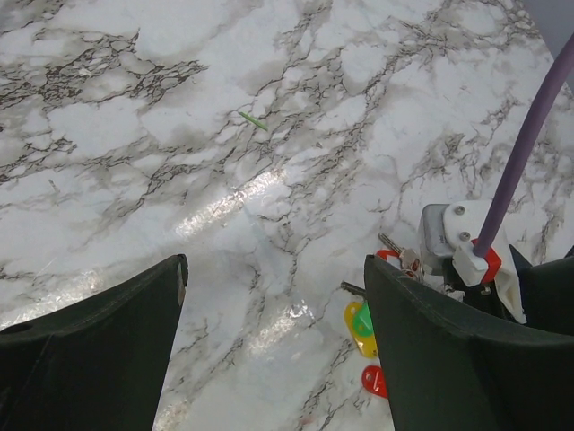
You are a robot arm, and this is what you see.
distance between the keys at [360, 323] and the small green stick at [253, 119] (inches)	7.8
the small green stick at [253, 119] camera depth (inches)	12.0
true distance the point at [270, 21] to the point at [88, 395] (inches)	13.5
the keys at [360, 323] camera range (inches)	11.8
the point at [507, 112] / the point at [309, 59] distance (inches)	11.9
